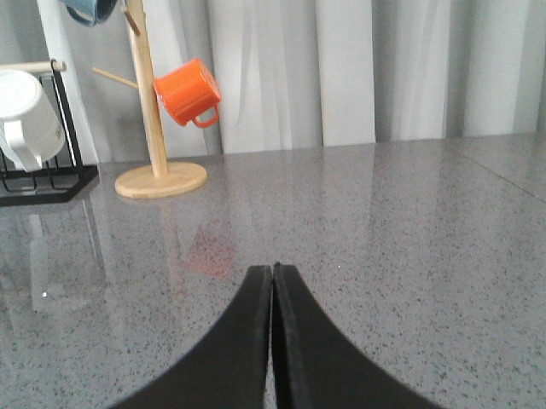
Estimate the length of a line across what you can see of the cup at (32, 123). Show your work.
True size ≈ 11.8 cm
Opposite edges: (32, 76), (32, 170)
Size in pixels = 170 - 76 = 94 px
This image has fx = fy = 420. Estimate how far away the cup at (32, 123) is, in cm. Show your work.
Distance from the camera = focal length · true size / size in pixels = 420 · 11.8 / 94 = 52.7 cm
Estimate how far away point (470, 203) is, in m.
0.492
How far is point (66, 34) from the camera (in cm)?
67.9
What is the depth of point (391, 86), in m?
0.732
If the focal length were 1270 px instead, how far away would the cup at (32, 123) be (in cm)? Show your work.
Distance from the camera = focal length · true size / size in pixels = 1270 · 11.8 / 94 = 159.4 cm
